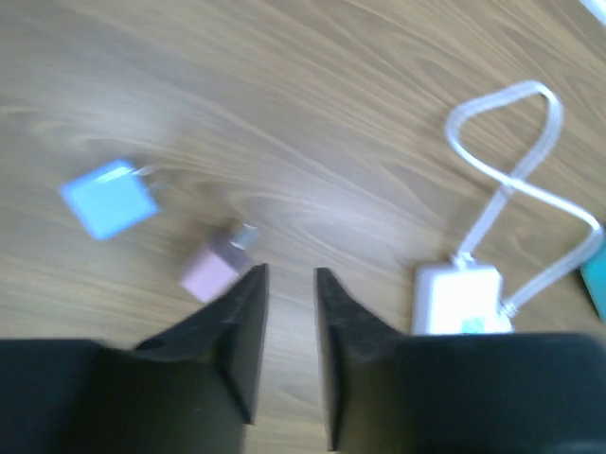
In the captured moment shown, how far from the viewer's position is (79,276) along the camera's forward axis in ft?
0.863

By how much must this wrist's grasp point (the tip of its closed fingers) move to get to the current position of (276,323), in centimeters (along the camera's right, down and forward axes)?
(-1.9, 6.3, 17.2)

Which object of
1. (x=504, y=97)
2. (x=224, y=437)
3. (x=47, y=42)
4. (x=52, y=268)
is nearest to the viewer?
(x=224, y=437)

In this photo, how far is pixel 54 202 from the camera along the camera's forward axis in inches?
9.81

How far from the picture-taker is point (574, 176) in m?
0.407

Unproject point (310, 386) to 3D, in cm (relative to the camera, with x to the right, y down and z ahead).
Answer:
(0.4, 14.4, 34.6)

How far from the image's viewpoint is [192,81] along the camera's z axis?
263 millimetres

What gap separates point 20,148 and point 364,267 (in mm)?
273

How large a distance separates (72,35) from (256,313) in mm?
235

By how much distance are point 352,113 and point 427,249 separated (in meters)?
0.150

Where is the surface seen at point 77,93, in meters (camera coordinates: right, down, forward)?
(-0.150, -0.092, 0.241)

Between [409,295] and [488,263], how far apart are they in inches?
3.88

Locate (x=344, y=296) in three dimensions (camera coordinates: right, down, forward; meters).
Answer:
(0.011, 0.018, 0.106)

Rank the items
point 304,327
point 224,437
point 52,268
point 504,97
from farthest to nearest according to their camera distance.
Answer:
1. point 504,97
2. point 304,327
3. point 52,268
4. point 224,437

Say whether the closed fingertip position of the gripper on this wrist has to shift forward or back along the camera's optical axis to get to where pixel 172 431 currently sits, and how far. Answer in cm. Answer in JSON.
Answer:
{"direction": "back", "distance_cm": 9.6}

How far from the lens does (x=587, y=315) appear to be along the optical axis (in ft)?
1.518

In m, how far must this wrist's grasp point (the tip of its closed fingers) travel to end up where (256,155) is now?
0.161

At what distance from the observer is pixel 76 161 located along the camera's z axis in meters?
0.248

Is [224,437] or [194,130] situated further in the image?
[194,130]

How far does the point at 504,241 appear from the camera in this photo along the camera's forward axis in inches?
15.40

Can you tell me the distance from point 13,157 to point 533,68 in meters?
0.445

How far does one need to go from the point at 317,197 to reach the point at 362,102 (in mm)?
87

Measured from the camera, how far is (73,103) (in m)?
0.241

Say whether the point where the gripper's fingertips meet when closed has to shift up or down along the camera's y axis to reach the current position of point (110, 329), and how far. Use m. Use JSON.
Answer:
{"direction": "down", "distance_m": 0.057}

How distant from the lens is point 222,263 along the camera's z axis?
9.98 inches

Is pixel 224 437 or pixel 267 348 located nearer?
pixel 224 437

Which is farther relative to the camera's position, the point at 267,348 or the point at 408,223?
the point at 408,223
